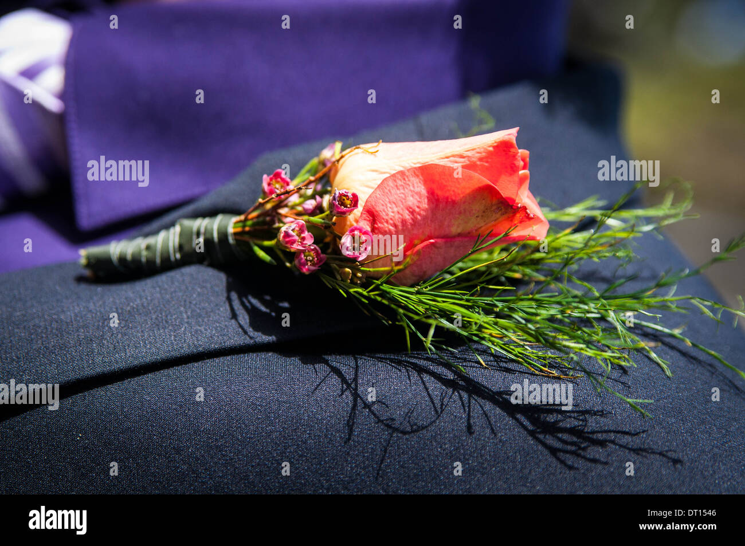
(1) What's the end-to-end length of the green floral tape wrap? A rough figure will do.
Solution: 4 centimetres
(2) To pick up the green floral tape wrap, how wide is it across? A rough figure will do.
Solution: 1 centimetre
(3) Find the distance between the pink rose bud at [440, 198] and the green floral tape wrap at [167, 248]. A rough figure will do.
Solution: 9 centimetres
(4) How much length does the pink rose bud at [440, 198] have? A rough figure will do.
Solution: 5 centimetres
